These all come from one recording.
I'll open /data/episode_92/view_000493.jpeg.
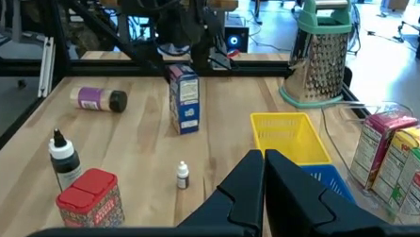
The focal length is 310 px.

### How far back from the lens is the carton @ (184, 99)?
0.589 m

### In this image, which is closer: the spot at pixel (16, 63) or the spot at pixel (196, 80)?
The spot at pixel (196, 80)

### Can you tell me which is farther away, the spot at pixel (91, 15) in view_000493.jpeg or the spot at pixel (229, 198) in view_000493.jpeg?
The spot at pixel (91, 15) in view_000493.jpeg

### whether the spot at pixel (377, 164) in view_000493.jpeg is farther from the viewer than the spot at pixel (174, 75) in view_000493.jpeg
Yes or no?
No

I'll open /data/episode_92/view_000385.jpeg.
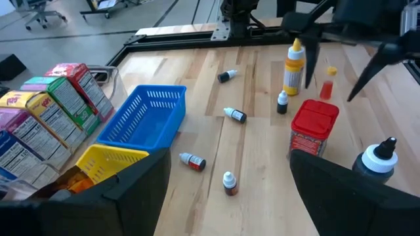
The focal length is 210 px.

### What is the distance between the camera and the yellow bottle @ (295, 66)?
0.388 m

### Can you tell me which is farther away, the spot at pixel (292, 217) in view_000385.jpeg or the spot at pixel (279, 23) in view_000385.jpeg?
The spot at pixel (279, 23) in view_000385.jpeg

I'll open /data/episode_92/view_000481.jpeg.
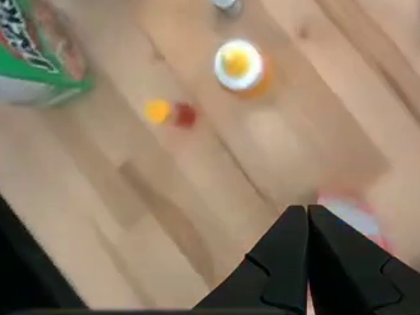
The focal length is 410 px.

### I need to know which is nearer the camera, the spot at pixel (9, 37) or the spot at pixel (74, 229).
The spot at pixel (9, 37)

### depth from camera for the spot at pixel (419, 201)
0.299 m

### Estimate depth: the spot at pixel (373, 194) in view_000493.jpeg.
0.474 m

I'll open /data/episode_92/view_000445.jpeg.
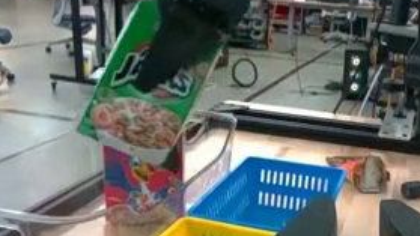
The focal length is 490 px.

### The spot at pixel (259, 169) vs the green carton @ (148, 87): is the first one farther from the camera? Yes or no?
Yes

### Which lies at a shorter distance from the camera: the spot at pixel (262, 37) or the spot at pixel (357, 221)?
The spot at pixel (357, 221)

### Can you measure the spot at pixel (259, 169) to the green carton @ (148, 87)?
0.194 m

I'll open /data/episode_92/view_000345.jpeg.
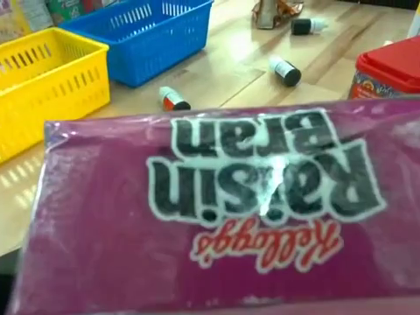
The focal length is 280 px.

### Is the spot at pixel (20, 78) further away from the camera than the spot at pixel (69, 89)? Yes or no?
Yes

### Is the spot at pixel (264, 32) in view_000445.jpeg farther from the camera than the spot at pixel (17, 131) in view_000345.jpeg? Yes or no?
Yes

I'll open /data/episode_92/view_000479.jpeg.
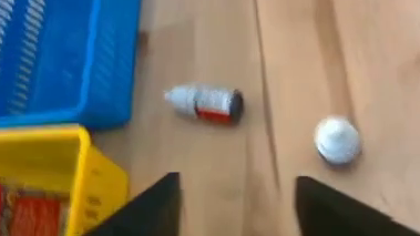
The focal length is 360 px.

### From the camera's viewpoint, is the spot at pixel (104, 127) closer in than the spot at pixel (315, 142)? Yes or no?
No

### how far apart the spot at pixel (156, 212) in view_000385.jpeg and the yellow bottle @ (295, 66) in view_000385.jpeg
0.374 m

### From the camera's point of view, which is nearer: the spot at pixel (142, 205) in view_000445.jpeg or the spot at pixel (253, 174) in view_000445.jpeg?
The spot at pixel (142, 205) in view_000445.jpeg

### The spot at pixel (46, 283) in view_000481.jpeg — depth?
0.382 m

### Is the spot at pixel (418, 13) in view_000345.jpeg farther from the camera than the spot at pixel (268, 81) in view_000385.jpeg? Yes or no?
No

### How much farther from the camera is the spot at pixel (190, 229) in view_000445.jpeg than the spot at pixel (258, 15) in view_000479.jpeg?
0.190 m

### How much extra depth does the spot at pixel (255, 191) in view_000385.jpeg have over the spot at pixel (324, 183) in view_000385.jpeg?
0.228 m

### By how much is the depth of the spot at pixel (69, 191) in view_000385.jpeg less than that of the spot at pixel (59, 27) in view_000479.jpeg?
0.063 m

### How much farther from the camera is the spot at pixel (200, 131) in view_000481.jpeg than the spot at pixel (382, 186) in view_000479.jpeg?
0.170 m

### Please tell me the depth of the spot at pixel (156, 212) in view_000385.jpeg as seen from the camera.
0.088 m

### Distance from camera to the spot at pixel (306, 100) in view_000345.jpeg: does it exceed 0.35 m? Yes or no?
No

